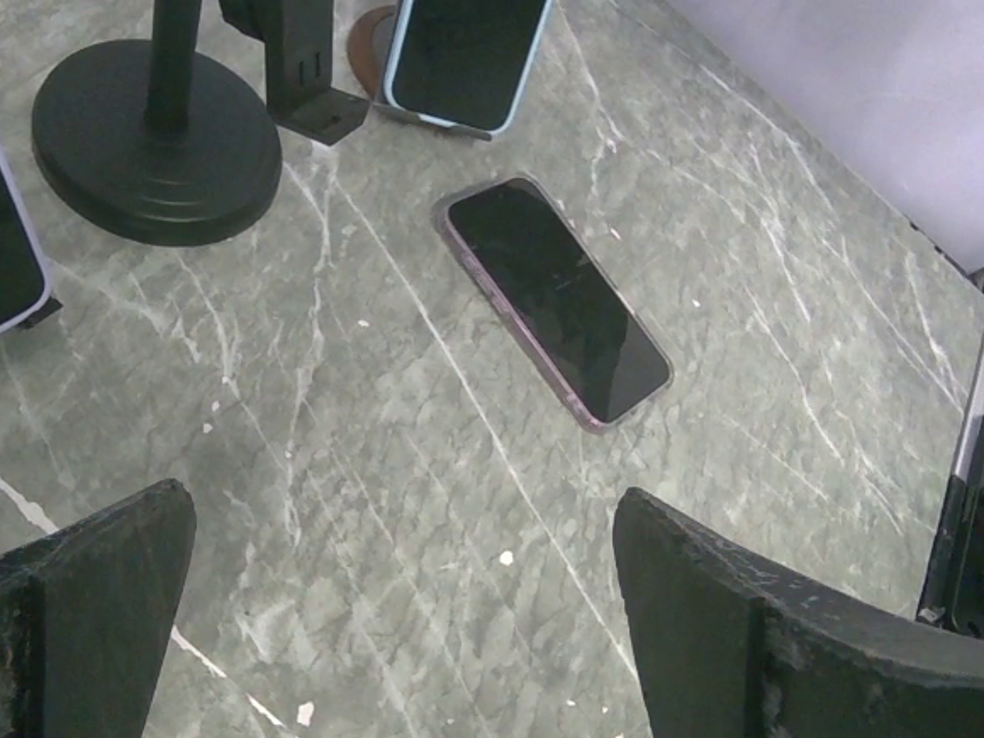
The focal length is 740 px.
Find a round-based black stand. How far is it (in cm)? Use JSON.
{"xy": [155, 131], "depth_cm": 33.6}
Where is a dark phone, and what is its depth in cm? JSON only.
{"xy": [535, 267], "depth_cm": 40.2}
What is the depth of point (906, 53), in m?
0.570
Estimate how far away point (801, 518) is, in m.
0.419
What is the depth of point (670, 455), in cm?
40.1
